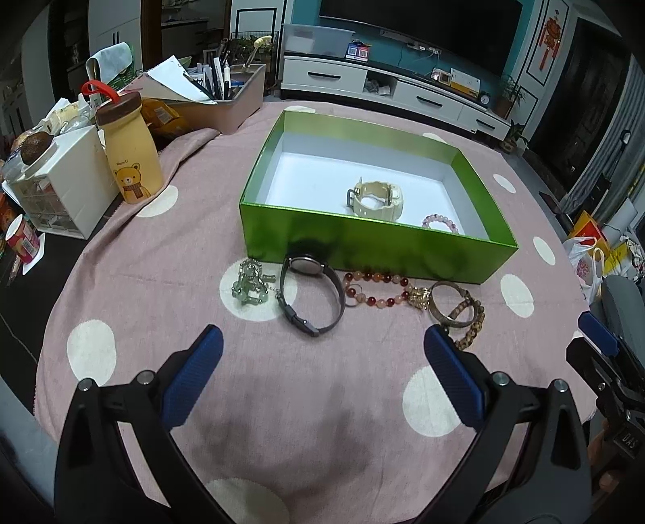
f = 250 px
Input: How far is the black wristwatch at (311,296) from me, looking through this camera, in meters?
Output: 0.223
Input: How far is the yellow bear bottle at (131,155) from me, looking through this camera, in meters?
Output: 0.213
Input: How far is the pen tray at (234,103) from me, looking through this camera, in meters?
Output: 0.342
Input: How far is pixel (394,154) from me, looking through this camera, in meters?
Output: 0.345
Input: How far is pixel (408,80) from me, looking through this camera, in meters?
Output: 1.422
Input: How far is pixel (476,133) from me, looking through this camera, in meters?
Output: 1.783
